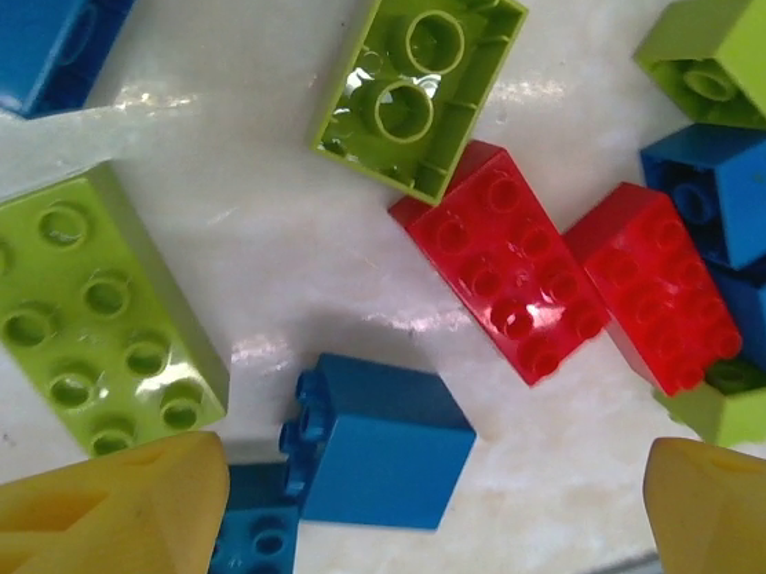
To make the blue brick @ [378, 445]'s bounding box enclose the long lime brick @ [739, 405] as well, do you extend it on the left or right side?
right
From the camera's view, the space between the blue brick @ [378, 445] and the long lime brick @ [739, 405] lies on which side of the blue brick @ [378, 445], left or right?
right
